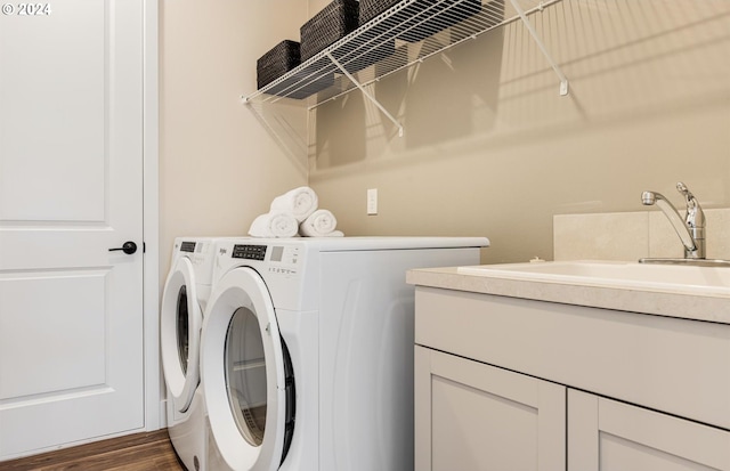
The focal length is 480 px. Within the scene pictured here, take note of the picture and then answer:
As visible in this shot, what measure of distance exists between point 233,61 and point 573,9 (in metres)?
1.73

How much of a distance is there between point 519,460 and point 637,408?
269mm

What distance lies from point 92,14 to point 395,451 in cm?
220

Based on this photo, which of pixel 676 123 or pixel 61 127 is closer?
pixel 676 123

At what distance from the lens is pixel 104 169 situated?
7.12 ft

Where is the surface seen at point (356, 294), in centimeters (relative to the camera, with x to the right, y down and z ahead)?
(-2, 16, 128)

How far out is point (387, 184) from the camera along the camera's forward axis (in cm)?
221

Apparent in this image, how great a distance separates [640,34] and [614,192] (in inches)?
16.4

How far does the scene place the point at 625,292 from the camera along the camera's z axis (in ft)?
2.46

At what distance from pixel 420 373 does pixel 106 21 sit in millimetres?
2108

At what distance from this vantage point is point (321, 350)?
1210 millimetres

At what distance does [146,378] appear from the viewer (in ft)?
7.40

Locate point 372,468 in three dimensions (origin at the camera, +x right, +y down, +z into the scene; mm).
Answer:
(20, 631, 1309)

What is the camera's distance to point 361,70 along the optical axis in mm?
2092

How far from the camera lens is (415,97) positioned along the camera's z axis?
6.69 ft

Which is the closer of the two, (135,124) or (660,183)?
(660,183)

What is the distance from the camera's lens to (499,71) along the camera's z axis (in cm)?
168

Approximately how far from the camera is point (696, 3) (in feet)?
3.83

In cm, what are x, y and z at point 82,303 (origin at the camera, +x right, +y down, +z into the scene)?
(-124, 30, 212)

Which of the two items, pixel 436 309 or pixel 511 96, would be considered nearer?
pixel 436 309

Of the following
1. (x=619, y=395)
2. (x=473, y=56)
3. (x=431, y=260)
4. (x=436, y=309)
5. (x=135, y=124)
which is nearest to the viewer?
(x=619, y=395)

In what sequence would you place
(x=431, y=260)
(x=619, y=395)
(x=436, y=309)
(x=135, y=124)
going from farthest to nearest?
(x=135, y=124) → (x=431, y=260) → (x=436, y=309) → (x=619, y=395)

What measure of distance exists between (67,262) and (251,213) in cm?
87
